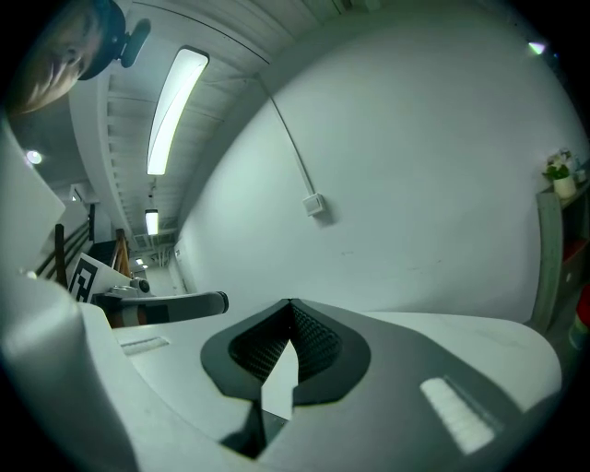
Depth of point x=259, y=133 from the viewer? about 77.9 centimeters
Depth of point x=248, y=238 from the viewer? about 99.8 centimeters
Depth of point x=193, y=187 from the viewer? about 166.7 centimeters
